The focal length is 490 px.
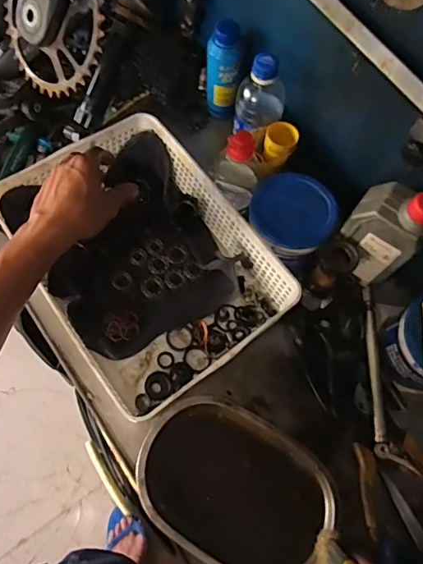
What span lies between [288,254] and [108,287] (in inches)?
9.01

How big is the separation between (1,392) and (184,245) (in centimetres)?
101.0

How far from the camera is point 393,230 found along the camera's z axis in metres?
0.53

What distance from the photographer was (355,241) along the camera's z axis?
586 millimetres

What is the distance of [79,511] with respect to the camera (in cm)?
126.6

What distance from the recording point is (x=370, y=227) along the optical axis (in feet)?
1.80

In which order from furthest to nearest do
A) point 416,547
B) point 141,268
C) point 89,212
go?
point 141,268
point 416,547
point 89,212

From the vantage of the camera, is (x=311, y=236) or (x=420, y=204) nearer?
(x=420, y=204)

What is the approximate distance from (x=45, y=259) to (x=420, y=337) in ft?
1.35

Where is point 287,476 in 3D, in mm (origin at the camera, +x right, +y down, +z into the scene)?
(86, 222, 569)

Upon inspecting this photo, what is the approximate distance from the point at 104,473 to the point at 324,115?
64.7 centimetres

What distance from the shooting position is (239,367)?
0.61 metres

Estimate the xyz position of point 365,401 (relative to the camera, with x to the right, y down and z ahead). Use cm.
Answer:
(18.1, 14.1, 59.6)

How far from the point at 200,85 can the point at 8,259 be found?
0.45 m

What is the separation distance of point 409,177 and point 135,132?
349 millimetres

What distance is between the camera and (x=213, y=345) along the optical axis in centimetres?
60.5

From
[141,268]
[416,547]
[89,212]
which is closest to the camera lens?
[89,212]

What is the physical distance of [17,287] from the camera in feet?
1.41

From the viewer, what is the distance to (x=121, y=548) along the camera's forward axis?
122.7 centimetres

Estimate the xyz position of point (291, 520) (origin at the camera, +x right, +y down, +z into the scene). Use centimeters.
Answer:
(8.7, 26.4, 55.3)

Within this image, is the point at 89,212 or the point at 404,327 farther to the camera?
the point at 404,327

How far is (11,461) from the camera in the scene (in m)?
1.32
